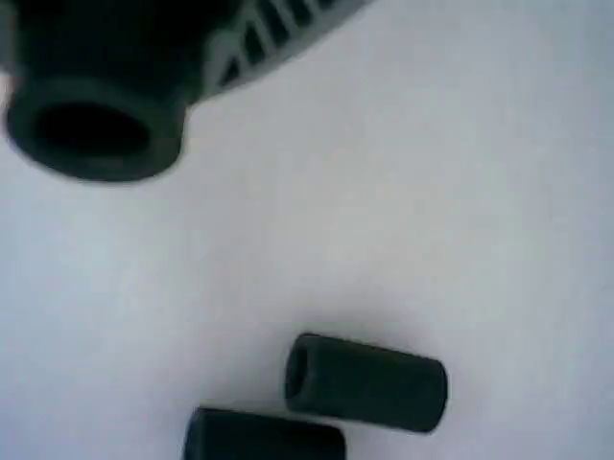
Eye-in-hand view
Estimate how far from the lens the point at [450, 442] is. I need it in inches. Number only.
7.3

